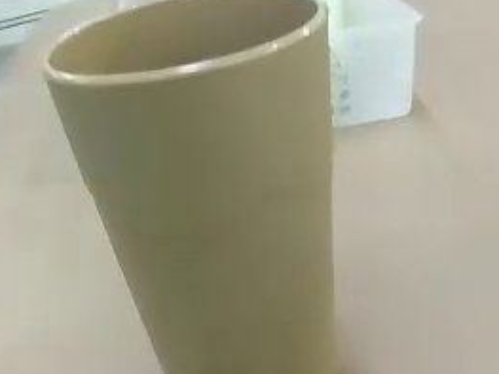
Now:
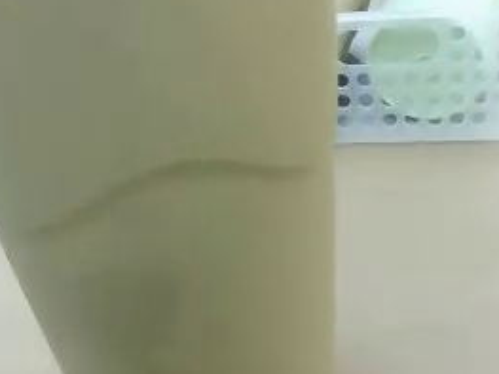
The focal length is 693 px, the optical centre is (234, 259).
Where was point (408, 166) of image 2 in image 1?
hidden
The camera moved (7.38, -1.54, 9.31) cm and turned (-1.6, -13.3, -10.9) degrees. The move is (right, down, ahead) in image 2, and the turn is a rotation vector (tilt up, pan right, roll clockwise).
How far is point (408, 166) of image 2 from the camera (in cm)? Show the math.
In image 1: hidden, so can't triangulate
Depth: about 33.7 cm
